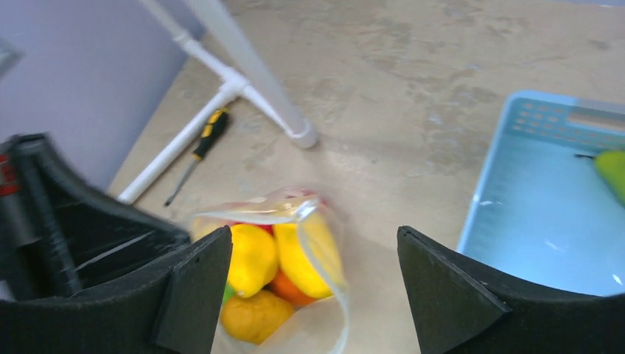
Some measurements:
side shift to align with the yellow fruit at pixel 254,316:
Left 6 cm
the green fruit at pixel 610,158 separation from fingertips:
40 cm
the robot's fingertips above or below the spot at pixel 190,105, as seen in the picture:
Below
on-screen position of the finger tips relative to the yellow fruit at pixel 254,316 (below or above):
Above
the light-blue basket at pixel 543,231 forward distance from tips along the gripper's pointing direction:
13 cm
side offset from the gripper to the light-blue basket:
Right 27 cm
